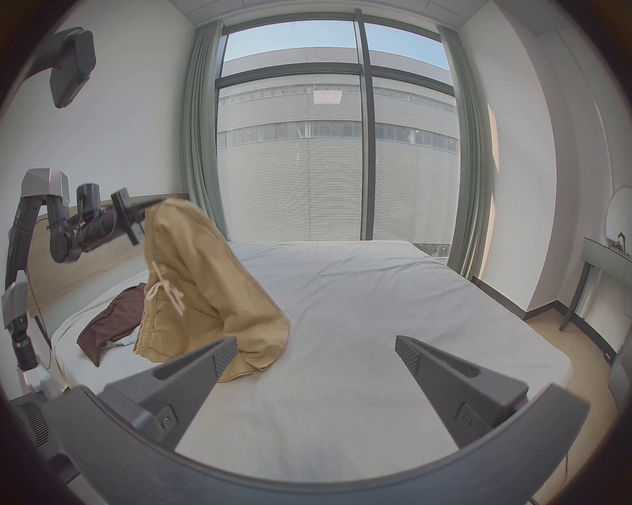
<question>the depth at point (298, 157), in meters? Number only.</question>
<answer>1.397</answer>
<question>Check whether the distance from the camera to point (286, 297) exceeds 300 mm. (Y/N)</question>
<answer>Y.</answer>
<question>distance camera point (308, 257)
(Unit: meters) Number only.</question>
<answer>1.058</answer>
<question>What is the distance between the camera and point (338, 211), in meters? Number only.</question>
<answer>1.540</answer>
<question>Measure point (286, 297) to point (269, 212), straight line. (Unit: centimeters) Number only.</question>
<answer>109.5</answer>
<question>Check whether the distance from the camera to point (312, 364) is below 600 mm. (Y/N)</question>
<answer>Y.</answer>
